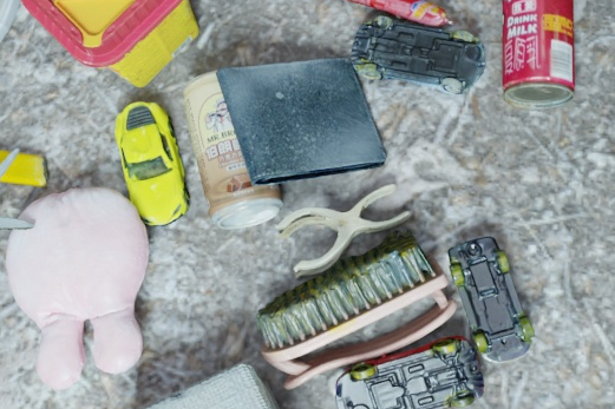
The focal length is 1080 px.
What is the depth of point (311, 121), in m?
0.829
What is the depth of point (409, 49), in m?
0.839
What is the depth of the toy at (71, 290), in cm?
84.6
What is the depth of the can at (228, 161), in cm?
85.0
